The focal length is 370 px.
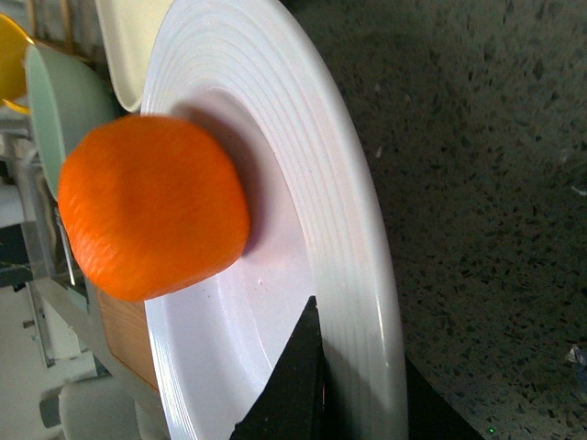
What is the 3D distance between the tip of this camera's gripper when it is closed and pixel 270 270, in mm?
58

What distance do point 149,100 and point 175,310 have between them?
0.12 meters

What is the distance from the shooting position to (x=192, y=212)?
138 mm

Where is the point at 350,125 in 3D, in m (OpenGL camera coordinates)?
(0.010, 0.017, -0.064)

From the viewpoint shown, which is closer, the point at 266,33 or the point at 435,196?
the point at 266,33

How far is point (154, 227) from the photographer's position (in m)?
0.13

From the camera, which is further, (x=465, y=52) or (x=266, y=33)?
(x=465, y=52)

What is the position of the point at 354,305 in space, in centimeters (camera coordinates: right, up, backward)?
(1.1, -1.5, -6.7)

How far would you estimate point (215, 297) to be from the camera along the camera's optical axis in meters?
0.21

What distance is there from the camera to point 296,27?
7.3 centimetres

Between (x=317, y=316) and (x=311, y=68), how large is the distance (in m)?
0.06

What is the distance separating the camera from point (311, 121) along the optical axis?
0.232ft

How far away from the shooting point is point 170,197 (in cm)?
13.3

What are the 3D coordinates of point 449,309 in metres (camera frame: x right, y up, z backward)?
(0.060, -0.033, -0.140)

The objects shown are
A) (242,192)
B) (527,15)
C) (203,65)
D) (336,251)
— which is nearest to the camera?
(336,251)

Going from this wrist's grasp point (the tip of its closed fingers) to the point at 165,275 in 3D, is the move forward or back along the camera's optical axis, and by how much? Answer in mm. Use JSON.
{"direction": "forward", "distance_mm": 36}

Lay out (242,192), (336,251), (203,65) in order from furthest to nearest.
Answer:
1. (242,192)
2. (203,65)
3. (336,251)

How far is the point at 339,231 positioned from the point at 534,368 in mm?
97

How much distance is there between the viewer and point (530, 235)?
0.11 m

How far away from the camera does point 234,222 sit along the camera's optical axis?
0.495 ft

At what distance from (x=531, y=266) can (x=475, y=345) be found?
0.04 metres

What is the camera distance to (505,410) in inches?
5.03

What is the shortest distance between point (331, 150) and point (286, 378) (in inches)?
1.72

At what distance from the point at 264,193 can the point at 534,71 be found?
9.8 cm

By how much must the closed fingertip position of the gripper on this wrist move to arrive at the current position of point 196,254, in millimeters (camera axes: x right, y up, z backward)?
(-46, 11, -42)

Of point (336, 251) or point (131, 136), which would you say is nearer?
point (336, 251)

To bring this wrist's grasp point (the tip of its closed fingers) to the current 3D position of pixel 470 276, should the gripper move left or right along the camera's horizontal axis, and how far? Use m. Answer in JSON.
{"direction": "right", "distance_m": 0.056}
